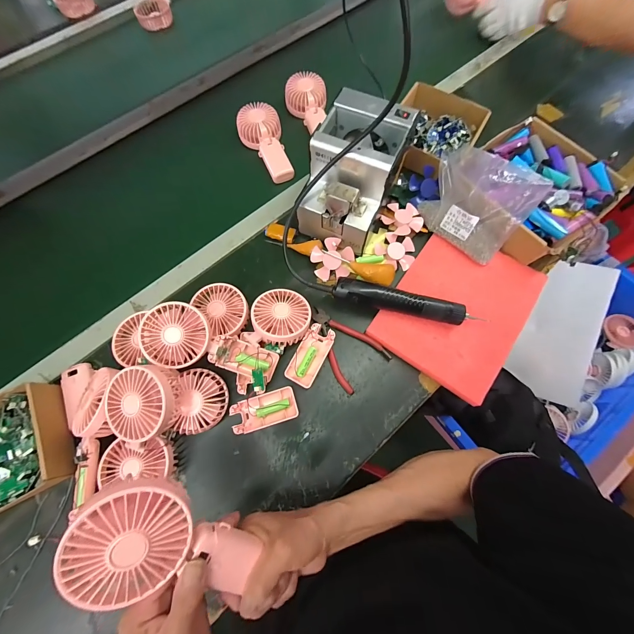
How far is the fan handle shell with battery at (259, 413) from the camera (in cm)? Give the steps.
Edges: (231, 427), (297, 406)
True size across the view ≈ 10.3 cm
Size in pixels = √((297 - 231)² + (427 - 406)²) = 69 px
Focal length ≈ 280 px
Depth = focal length · true size / size in pixels = 280 · 10.3 / 69 = 41.8 cm
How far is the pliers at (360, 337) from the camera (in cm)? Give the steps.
Edges: (313, 307), (352, 395)
True size across the view ≈ 15.6 cm
Size in pixels = √((352 - 313)² + (395 - 307)²) = 96 px
Depth = focal length · true size / size in pixels = 280 · 15.6 / 96 = 45.5 cm
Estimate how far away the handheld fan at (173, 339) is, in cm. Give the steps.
Edges: (138, 335), (210, 335)
True size across the view ≈ 10.1 cm
Size in pixels = 210 - 138 = 72 px
Depth = focal length · true size / size in pixels = 280 · 10.1 / 72 = 39.3 cm
